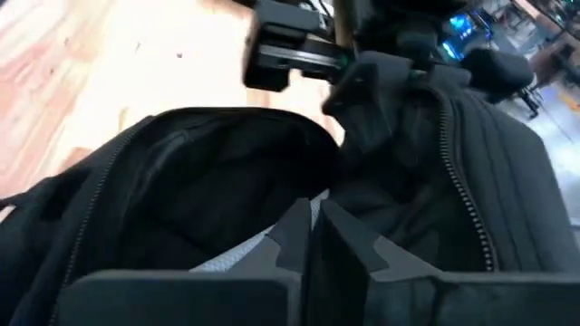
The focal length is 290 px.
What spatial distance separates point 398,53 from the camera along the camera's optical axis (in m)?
0.164

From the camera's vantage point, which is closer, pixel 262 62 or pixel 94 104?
pixel 262 62

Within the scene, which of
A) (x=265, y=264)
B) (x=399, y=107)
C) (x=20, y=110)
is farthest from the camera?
(x=20, y=110)

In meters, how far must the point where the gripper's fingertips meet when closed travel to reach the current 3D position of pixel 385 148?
0.059

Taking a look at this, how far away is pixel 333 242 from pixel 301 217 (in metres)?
0.011

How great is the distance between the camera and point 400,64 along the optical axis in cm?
15.1

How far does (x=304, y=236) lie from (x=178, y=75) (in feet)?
1.158

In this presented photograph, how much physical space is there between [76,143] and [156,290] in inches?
11.55

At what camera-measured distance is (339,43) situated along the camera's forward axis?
0.589 feet

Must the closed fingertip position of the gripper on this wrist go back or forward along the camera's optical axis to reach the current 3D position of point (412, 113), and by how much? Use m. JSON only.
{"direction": "forward", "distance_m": 0.031}

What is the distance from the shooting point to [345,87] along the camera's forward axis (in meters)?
0.164

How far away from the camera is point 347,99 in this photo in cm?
16.9

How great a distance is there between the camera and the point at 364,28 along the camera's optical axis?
0.163 meters

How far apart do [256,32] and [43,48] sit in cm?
29.2

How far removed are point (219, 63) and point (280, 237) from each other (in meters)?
0.393

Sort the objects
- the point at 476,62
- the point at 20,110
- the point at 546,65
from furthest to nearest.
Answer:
the point at 546,65
the point at 20,110
the point at 476,62

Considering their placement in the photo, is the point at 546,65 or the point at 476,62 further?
the point at 546,65

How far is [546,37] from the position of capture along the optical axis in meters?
2.705

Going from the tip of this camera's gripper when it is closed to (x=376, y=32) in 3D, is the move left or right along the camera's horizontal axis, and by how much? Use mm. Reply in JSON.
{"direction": "right", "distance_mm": 39}

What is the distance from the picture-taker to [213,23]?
1.536 feet

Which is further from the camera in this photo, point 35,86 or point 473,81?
point 35,86

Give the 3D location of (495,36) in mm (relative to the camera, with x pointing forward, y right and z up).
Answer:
(3026, 2148, 1310)

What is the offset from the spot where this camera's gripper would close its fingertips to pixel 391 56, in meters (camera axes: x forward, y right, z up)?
(0.041, 0.042, 0.073)

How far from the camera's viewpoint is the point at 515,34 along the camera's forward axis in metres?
2.929

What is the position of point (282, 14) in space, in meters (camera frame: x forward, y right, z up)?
(0.144, -0.003, 0.073)

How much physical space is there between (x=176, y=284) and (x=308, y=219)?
5.5 cm

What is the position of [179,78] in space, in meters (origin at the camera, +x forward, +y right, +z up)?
(0.368, -0.136, 0.106)
